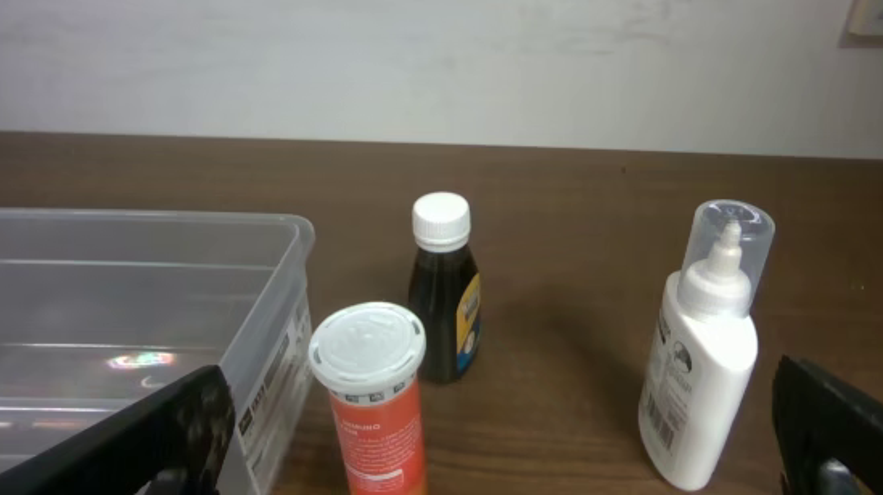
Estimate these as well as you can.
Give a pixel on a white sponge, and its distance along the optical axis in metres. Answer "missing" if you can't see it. missing
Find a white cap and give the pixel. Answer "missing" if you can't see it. x=441, y=222
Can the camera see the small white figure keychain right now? No.
